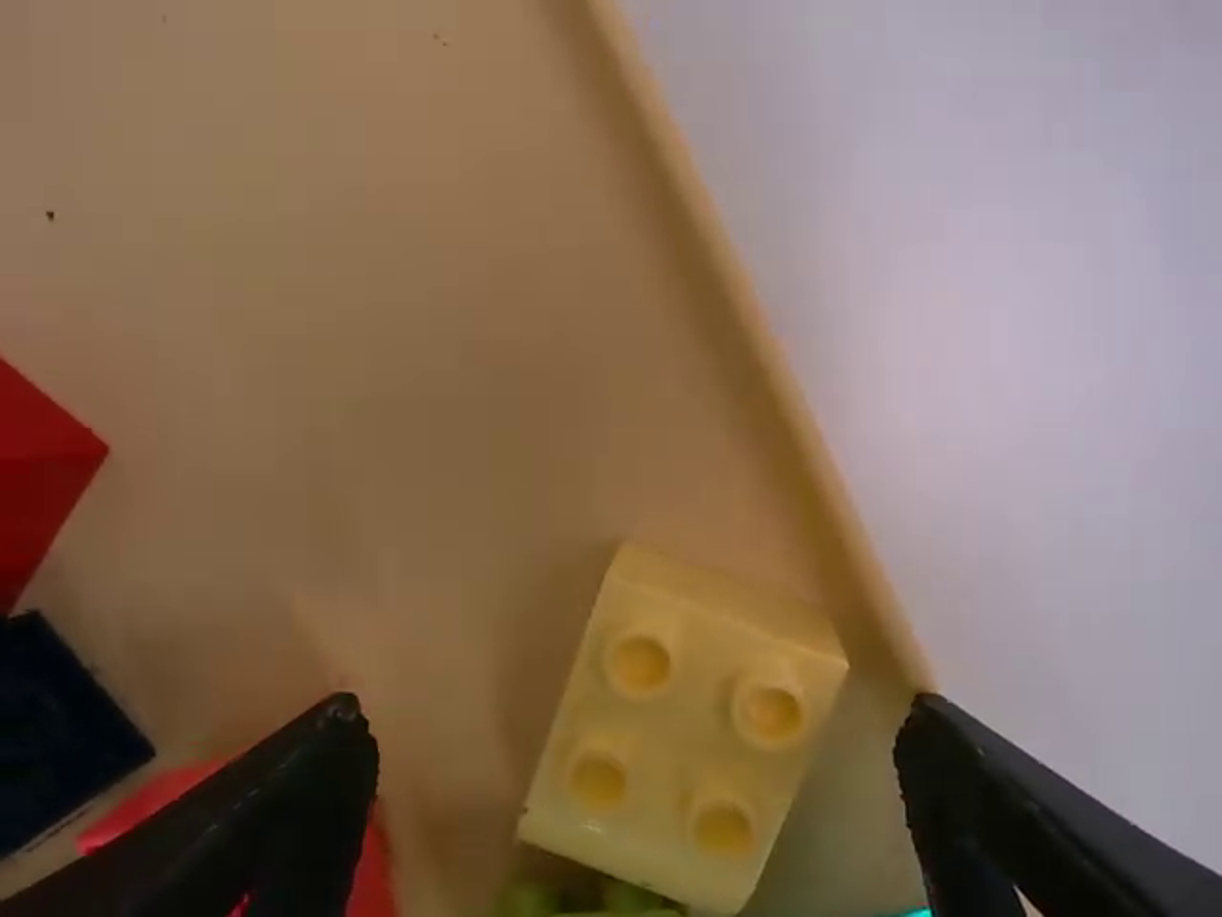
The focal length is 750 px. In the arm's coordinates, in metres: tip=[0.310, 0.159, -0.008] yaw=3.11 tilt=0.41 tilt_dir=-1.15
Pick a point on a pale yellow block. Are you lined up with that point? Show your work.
Pale yellow block: at (678, 746)
Going straight down, the gripper lands at: (631, 736)
Offset right in the image ~ 0.007 m
Offset up in the image ~ 0.000 m
Image right, in the arm's axes = (cos(yaw), sin(yaw)) = (cos(3.11), sin(3.11)) = (-1.000, 0.032)
Image up, in the arm's axes = (-sin(yaw), cos(yaw)) = (-0.032, -1.000)
Move = offset right * image right + offset up * image up = 0.007 * (-1.000, 0.032) + 0.000 * (-0.032, -1.000) = (-0.007, 0.000) m
Target = tip + move = (0.310, 0.159) + (-0.007, 0.000) = (0.303, 0.159) m
Distance to move = sqrt((-0.007)**2 + 0.000**2) = 0.007 m
Lined up (within 0.02 m)? 0.007 < 0.02, so yes
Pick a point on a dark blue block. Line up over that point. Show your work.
Dark blue block: at (56, 726)
Going straight down, the gripper lands at: (631, 736)
Offset right in the image ~ -0.089 m
Offset up in the image ~ -0.006 m
Image right, in the arm's axes = (cos(yaw), sin(yaw)) = (cos(3.11), sin(3.11)) = (-1.000, 0.032)
Image up, in the arm's axes = (-sin(yaw), cos(yaw)) = (-0.032, -1.000)
Move = offset right * image right + offset up * image up = -0.089 * (-1.000, 0.032) + (-0.006) * (-0.032, -1.000) = (0.089, 0.003) m
Target = tip + move = (0.310, 0.159) + (0.089, 0.003) = (0.399, 0.162) m
Distance to move = sqrt(0.089**2 + 0.003**2) = 0.089 m
Already lined up (within 0.02 m)? 0.089 >= 0.02, so no
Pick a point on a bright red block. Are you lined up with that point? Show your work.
Bright red block: at (29, 480)
Going straight down, the gripper lands at: (631, 736)
Offset right in the image ~ -0.090 m
Offset up in the image ~ 0.031 m
Image right, in the arm's axes = (cos(yaw), sin(yaw)) = (cos(3.11), sin(3.11)) = (-1.000, 0.032)
Image up, in the arm's axes = (-sin(yaw), cos(yaw)) = (-0.032, -1.000)
Move = offset right * image right + offset up * image up = -0.090 * (-1.000, 0.032) + 0.031 * (-0.032, -1.000) = (0.089, -0.034) m
Target = tip + move = (0.310, 0.159) + (0.089, -0.034) = (0.399, 0.125) m
Distance to move = sqrt(0.089**2 + (-0.034)**2) = 0.095 m
Lined up (within 0.02 m)? 0.095 >= 0.02, so no
